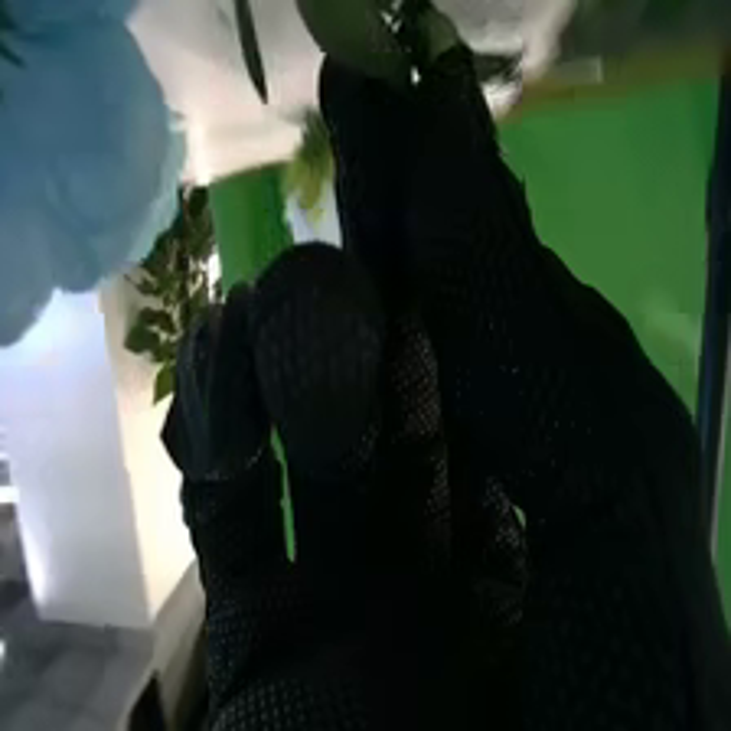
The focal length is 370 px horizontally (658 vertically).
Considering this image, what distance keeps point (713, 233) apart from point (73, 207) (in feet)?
1.372

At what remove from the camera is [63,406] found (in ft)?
8.226

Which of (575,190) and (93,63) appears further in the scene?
(575,190)

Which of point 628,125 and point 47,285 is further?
point 628,125

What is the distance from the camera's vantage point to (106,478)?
2.571 metres

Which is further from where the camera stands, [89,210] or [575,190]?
[575,190]

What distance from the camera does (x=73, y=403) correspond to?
2501 millimetres

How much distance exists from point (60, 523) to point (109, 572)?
0.395 metres

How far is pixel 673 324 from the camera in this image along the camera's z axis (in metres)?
0.332

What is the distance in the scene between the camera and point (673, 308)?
0.330 metres

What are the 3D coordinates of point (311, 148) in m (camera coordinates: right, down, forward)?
(-0.027, -0.056, 0.172)

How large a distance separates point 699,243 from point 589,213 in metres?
0.094

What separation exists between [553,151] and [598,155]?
3.9 centimetres

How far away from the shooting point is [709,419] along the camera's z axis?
1.034 feet

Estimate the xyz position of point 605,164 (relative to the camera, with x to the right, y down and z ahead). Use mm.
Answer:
(205, -97, 317)

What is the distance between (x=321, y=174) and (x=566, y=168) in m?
0.248

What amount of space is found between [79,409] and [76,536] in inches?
22.49

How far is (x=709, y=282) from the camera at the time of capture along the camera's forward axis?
311mm

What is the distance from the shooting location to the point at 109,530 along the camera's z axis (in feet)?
8.627

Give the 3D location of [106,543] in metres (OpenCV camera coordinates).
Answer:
(-1.906, 0.736, 2.648)

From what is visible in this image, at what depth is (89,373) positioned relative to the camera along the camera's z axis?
2.464m
